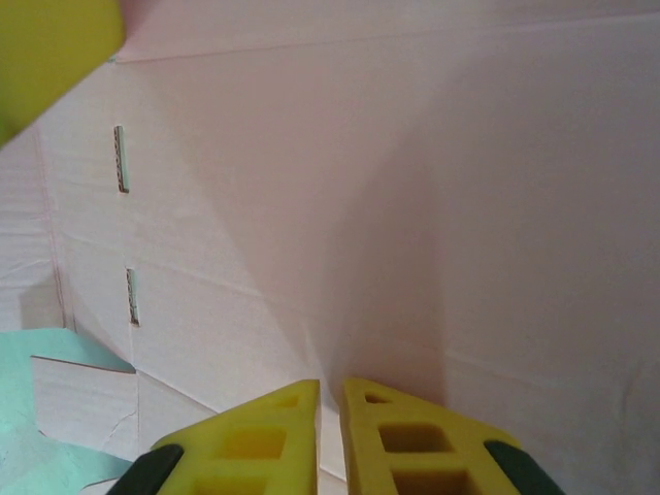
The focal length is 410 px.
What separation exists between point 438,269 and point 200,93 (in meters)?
0.07

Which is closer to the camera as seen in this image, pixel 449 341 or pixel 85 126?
pixel 449 341

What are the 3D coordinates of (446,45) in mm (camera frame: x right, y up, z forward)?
(20, 34, 68)

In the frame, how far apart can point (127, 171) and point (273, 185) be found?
0.06 meters

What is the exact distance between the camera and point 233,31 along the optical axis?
9.1cm

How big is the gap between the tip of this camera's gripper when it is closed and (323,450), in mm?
19

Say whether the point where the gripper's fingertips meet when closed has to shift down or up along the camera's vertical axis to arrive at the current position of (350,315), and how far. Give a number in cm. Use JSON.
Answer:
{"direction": "up", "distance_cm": 2.0}

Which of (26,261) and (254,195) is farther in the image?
(26,261)

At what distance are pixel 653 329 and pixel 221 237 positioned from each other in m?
0.09

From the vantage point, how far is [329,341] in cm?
9.5

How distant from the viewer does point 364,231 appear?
0.275 ft

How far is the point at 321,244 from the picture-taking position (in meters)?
0.09

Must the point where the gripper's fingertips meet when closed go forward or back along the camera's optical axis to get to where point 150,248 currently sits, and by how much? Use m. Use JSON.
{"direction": "forward", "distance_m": 0.033}

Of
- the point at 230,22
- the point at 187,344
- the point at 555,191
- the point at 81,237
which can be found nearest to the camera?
the point at 555,191

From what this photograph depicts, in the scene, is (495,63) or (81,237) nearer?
(495,63)

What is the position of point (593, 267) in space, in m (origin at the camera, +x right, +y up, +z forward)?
(0.042, -0.003, 0.063)

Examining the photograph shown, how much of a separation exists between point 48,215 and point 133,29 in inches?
3.44

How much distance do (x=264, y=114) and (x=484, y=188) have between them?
0.05 m

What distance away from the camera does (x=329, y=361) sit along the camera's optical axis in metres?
0.10

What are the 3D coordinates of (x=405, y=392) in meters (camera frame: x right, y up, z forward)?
(0.017, -0.031, 0.086)

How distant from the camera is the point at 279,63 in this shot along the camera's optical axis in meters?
0.09

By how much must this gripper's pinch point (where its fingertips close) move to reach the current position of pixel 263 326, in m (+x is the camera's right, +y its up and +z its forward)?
(-0.018, 0.015, 0.013)

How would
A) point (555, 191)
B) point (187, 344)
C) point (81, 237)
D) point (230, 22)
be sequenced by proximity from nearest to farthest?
point (555, 191) → point (230, 22) → point (187, 344) → point (81, 237)

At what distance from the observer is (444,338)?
0.08 metres

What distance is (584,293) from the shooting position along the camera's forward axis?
0.07 metres

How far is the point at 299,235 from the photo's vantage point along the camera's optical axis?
0.09 metres
